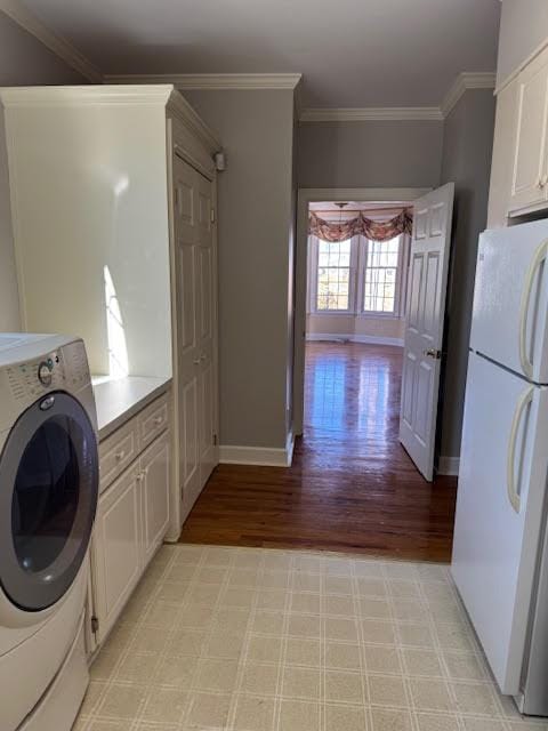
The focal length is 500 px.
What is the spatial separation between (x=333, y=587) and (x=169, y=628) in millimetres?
783

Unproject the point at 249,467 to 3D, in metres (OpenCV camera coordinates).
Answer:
(-0.19, 0.78, 3.80)

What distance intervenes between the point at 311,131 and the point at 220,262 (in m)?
1.39

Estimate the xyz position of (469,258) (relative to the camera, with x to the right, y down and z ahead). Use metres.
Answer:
(1.37, -0.75, 3.51)

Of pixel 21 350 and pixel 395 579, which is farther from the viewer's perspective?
pixel 395 579

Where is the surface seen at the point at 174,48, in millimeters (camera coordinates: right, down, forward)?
(-590, -1871, 2955)

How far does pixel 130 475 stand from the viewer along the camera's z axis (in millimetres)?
2062

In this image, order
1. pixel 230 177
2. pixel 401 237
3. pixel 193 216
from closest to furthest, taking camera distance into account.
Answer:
pixel 193 216 < pixel 230 177 < pixel 401 237

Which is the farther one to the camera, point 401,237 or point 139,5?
point 401,237

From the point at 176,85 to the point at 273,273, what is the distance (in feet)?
4.69

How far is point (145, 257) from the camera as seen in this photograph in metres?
2.49

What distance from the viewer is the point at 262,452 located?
3.85m

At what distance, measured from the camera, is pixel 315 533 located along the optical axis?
2.87m

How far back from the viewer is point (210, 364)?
350cm

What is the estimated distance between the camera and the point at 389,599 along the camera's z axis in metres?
2.31

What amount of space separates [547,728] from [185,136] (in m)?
2.97

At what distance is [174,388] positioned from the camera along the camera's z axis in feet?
8.63

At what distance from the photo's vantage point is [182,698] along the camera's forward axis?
69.2 inches

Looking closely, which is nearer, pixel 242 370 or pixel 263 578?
pixel 263 578

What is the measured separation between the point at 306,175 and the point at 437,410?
216 cm

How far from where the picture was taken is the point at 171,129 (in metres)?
2.41

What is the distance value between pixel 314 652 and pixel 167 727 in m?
0.61

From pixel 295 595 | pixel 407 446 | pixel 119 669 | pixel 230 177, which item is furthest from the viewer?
pixel 407 446
